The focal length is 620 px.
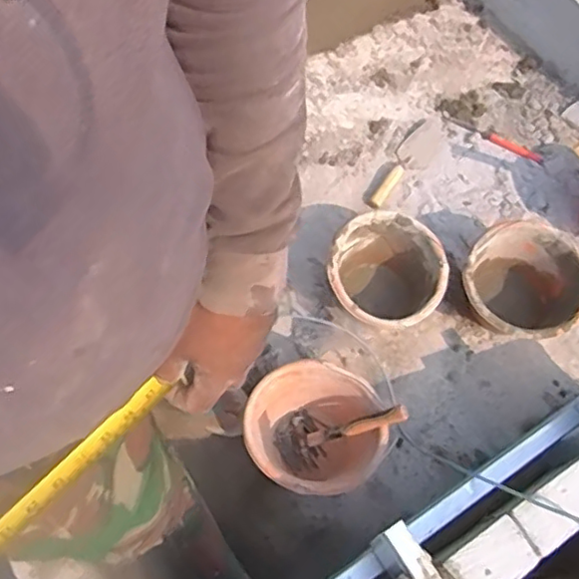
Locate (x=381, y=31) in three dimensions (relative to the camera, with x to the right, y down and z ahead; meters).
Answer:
(0.269, -0.756, 1.818)

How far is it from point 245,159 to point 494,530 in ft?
2.427

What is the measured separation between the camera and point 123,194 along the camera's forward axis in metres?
0.249

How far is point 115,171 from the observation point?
0.231 metres

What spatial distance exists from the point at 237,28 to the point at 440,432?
1.123m

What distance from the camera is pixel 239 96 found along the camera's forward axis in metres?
0.383

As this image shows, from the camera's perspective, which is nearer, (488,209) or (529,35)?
(488,209)

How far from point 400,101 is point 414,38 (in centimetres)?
24.6

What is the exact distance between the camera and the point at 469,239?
60.07 inches

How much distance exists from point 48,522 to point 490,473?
75.4 cm

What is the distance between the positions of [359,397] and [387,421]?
0.106 metres

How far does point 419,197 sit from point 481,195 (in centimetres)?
15.7

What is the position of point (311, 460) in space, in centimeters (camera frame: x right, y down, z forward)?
(4.5, 35.5, 128.9)

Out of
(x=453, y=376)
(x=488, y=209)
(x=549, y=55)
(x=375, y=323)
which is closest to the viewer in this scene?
(x=375, y=323)

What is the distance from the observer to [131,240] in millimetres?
273

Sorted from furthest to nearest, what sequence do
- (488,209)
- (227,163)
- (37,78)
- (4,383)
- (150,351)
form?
(488,209) → (227,163) → (150,351) → (4,383) → (37,78)

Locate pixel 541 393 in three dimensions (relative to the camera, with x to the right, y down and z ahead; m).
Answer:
(0.557, 0.229, 1.375)

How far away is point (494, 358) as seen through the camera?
1.411 m

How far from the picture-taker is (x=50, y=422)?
0.301 m

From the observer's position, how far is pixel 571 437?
1.068 metres

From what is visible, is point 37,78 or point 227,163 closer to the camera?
point 37,78

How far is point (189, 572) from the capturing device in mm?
1144

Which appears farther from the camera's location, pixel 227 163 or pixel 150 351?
pixel 227 163
